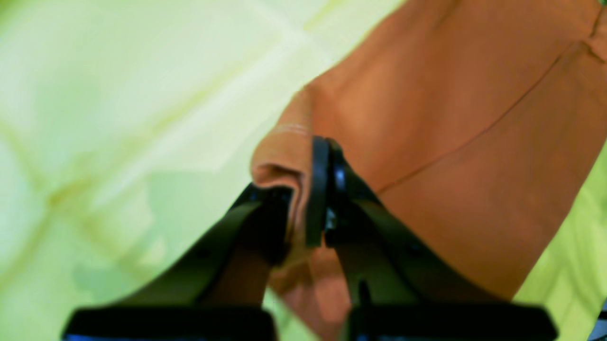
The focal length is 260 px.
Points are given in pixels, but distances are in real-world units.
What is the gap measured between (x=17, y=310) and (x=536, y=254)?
14.63 inches

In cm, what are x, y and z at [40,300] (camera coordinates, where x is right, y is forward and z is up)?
(-16.7, 15.6, -7.9)

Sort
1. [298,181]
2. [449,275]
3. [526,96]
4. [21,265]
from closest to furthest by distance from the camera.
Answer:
1. [449,275]
2. [298,181]
3. [21,265]
4. [526,96]

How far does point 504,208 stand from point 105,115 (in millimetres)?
321

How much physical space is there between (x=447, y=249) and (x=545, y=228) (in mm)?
93

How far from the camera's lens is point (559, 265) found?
21.0 centimetres

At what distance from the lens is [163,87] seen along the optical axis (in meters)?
0.20

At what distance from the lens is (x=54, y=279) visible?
160mm

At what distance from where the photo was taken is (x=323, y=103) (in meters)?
0.21

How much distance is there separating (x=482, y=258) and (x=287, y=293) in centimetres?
15.7

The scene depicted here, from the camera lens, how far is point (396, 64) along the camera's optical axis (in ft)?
0.76

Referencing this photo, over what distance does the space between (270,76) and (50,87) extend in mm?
161

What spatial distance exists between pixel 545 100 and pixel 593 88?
68mm

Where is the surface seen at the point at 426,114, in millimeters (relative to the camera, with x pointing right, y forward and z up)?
(103, 226, 52)

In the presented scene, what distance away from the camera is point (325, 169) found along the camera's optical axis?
10.3cm

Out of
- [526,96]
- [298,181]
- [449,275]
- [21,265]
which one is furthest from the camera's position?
[526,96]

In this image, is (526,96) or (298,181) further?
(526,96)

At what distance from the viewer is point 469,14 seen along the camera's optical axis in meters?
0.26

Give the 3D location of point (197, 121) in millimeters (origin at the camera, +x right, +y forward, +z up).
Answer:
(-85, 196, 40)

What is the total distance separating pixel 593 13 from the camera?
28.3cm

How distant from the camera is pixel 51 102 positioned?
0.604 feet

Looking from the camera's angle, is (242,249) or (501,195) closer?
(242,249)
